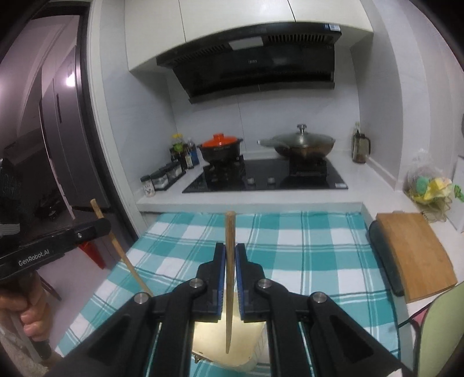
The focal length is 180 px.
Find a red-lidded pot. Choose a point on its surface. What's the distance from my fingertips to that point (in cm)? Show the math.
Where the fingertips would meet: pixel (230, 249), depth ≈ 12.9 cm
Red-lidded pot: pixel (221, 148), depth ≈ 82.1 cm
Ahead = object depth − fingertip depth = 82.1 − 12.9 = 69.2 cm
Right of the fingertips ≈ -3.7 cm
Down from the fingertips ≈ -28.3 cm
Total distance = √(ahead² + right² + down²) = √(69.2² + (-3.7)² + (-28.3)²) = 74.9 cm
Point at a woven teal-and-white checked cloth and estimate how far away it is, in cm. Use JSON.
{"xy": [308, 251], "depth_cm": 45.7}
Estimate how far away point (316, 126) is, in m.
0.922
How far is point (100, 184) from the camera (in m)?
0.778
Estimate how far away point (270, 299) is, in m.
0.070
